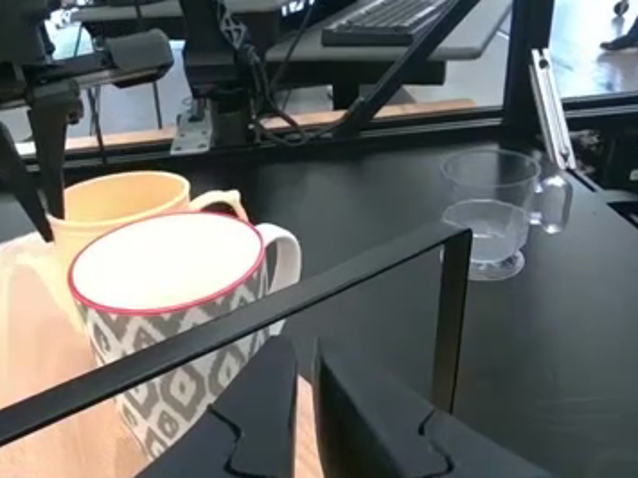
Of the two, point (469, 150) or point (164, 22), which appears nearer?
point (469, 150)

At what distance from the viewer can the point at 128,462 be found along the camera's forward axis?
0.273 meters

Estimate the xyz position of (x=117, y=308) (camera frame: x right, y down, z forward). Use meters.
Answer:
(-0.076, 0.026, 0.212)

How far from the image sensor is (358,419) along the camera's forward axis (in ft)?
0.245

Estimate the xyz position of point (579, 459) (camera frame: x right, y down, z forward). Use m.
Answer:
(0.141, 0.120, 0.328)

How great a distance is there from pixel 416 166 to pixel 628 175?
31.8cm

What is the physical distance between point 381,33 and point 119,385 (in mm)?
942

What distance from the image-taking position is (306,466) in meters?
0.269

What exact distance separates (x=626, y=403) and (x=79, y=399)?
1.113ft

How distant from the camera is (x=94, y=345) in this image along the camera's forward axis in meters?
0.231

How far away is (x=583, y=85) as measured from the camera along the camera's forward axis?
3.393 m

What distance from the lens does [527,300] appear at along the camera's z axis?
0.461 m

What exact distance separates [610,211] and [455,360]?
1.400 feet

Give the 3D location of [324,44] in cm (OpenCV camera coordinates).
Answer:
(0.6, -33.9, 103.5)

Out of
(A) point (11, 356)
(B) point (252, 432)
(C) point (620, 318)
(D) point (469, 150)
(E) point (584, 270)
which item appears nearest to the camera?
(B) point (252, 432)

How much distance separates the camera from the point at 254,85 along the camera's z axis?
0.750 m

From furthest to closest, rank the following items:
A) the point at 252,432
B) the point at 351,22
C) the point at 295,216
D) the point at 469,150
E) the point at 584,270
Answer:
the point at 351,22
the point at 469,150
the point at 295,216
the point at 584,270
the point at 252,432

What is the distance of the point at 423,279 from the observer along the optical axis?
8.31 inches

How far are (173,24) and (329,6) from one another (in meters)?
0.384

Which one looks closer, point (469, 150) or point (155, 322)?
point (155, 322)

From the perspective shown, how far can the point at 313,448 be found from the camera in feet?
0.910

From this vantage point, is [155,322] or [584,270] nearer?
[155,322]

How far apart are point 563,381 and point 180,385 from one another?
261 mm
